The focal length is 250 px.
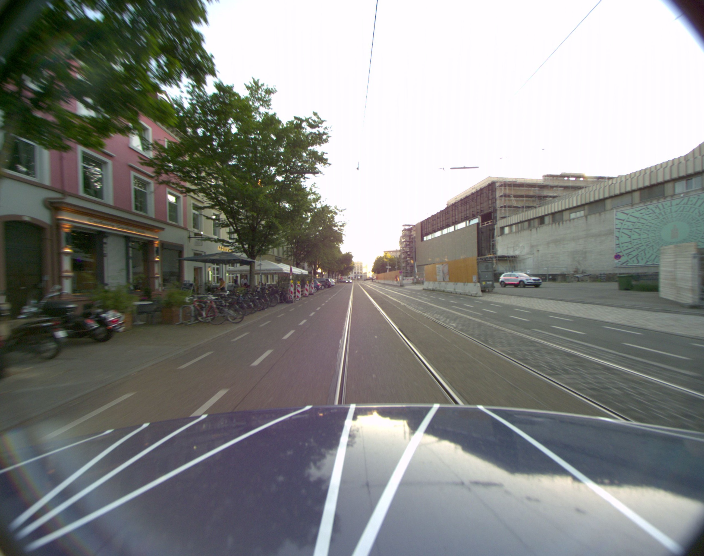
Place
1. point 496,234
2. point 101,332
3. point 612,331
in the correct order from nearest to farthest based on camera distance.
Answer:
point 101,332
point 612,331
point 496,234

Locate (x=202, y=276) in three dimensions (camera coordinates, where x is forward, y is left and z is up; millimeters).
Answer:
(17574, 10748, 300)

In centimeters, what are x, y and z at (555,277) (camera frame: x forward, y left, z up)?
(3386, -2760, 39)

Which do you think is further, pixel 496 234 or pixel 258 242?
pixel 496 234

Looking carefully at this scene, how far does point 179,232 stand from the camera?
15.2 m

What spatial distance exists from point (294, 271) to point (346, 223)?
12290 millimetres

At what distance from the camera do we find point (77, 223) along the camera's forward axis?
9.41 meters

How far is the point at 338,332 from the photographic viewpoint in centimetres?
762

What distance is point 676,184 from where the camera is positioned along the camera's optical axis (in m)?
24.1

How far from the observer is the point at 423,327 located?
8045mm

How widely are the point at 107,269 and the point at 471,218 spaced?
2323 inches

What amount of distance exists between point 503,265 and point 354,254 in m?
30.4

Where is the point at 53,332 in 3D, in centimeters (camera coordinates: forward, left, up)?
(500, 606, -105)

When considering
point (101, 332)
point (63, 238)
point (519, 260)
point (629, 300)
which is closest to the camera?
point (101, 332)

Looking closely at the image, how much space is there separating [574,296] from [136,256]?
2526cm

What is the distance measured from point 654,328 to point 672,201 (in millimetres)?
28610

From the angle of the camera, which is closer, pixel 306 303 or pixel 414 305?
pixel 414 305

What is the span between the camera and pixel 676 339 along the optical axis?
6444 millimetres

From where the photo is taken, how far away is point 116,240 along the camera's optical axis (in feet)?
36.8

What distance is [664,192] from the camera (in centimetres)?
2467

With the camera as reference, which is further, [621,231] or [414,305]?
[621,231]

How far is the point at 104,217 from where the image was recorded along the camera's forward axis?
1024 centimetres

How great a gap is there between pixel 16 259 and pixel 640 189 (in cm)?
4654
